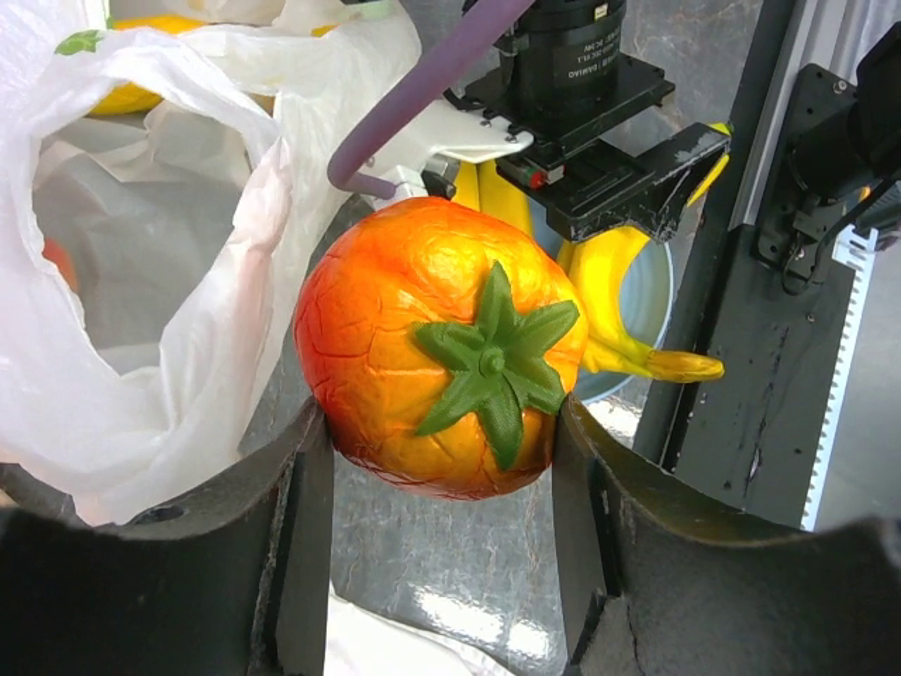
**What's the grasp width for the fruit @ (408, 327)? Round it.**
About 0.07 m.

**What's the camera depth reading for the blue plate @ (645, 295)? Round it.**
Estimated at 0.41 m.

